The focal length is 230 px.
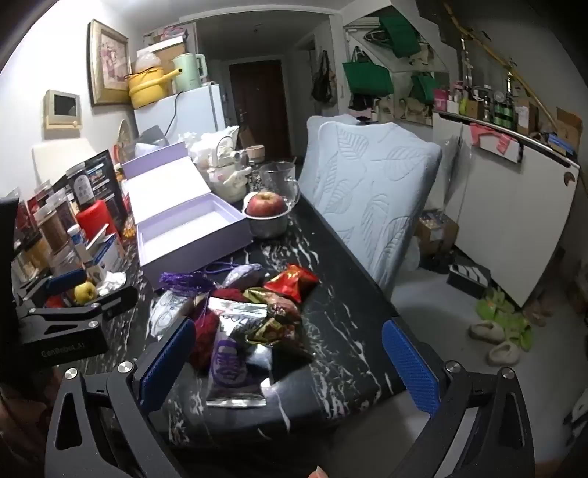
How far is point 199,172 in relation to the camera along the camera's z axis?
24.20 inches

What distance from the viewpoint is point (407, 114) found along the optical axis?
186.3cm

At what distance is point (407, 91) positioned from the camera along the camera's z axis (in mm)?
1718

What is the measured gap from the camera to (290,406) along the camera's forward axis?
0.199 m

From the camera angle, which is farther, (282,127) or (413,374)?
(282,127)

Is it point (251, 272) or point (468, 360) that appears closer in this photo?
point (251, 272)

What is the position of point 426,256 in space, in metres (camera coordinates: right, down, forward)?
(0.978, 0.042, 1.403)

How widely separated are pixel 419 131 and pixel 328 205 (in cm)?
195.1

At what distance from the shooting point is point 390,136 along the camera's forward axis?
483 millimetres

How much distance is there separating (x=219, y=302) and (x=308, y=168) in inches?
39.69

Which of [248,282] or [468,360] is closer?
[248,282]

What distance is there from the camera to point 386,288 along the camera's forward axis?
0.486 m

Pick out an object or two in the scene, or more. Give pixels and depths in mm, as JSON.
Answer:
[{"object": "packet", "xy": [235, 363], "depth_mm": 198}]

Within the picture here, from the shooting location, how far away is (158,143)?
26.74 inches

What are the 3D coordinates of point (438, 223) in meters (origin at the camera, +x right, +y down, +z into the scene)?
(1.062, -0.196, 1.350)

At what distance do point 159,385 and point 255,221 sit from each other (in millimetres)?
373

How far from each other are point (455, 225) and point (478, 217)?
0.221m

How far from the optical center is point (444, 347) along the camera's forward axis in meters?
0.887
